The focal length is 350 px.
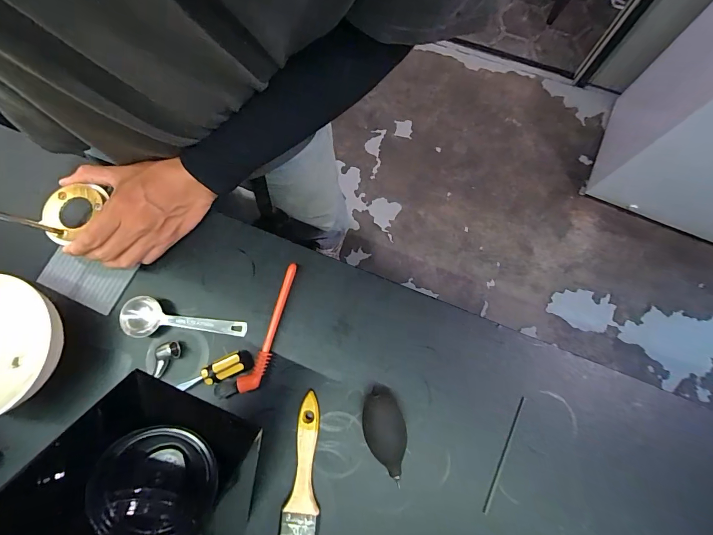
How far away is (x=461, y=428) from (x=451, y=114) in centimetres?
146.4

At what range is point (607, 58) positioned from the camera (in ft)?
4.318

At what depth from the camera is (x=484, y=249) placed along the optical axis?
1.392 m

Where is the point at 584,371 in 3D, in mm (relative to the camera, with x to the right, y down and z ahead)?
(249, 114, 384)

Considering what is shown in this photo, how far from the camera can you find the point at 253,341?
0.393m

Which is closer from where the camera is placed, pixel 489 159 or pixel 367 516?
pixel 367 516

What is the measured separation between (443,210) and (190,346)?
1232 millimetres

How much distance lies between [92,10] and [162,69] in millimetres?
68

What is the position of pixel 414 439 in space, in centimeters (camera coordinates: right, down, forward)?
(6.0, 17.9, 36.6)

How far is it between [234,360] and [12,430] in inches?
9.71

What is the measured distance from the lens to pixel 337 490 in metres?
0.356

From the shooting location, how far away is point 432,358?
0.392 m

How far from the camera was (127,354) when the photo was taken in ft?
1.291

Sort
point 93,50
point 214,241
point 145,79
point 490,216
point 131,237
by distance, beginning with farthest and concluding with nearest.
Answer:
point 490,216 → point 214,241 → point 131,237 → point 145,79 → point 93,50

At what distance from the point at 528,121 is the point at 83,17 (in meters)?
1.605

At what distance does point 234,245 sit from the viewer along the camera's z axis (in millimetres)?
420

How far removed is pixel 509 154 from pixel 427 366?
1.317 meters

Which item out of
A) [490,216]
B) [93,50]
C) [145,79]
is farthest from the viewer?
[490,216]

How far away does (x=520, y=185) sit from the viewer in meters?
1.401

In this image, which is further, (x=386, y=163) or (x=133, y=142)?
(x=386, y=163)

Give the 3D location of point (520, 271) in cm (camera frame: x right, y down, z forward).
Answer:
(64.4, 1.8, 138.1)

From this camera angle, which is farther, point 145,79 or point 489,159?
point 489,159

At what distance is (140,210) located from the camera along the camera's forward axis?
1.212ft
